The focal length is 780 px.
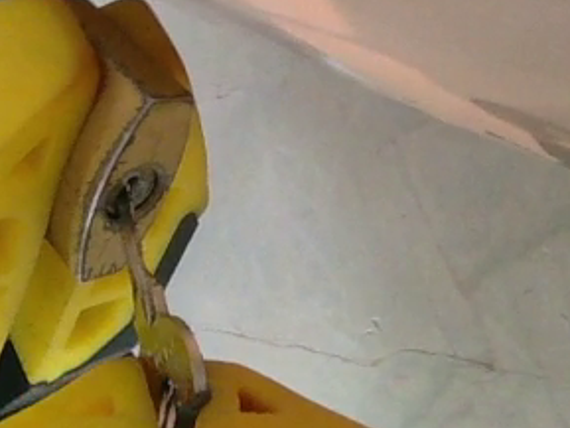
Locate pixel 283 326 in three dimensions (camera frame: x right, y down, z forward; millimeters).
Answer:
(-1, 34, 245)

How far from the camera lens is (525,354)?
0.591ft

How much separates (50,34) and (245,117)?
0.551 ft

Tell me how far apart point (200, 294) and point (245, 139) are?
0.06 m

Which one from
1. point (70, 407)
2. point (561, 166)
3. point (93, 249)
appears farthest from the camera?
point (561, 166)

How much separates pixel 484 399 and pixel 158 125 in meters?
0.12

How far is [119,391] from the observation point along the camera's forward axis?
3.30 inches

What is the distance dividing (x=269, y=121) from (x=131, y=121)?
0.16 meters

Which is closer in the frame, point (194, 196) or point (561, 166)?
point (194, 196)

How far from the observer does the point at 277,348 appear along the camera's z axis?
0.25 meters

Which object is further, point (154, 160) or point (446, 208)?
point (446, 208)

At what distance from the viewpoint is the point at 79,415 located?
7.9 cm

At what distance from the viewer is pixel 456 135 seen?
0.19 m

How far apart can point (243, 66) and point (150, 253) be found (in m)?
0.14

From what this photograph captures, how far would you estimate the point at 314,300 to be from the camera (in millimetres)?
234

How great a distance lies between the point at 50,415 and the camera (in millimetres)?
78

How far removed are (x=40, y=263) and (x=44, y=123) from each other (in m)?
0.03

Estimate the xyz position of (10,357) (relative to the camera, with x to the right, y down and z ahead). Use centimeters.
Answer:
(-4.6, 2.4, 12.8)

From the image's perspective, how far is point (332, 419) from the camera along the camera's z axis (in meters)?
0.08

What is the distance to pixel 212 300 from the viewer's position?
10.87 inches

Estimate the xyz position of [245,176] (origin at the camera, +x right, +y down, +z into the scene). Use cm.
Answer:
(-1.3, -1.3, 25.8)

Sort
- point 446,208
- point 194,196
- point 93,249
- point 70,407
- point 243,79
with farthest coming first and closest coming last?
point 243,79 → point 446,208 → point 194,196 → point 93,249 → point 70,407

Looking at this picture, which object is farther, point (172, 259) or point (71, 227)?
point (172, 259)
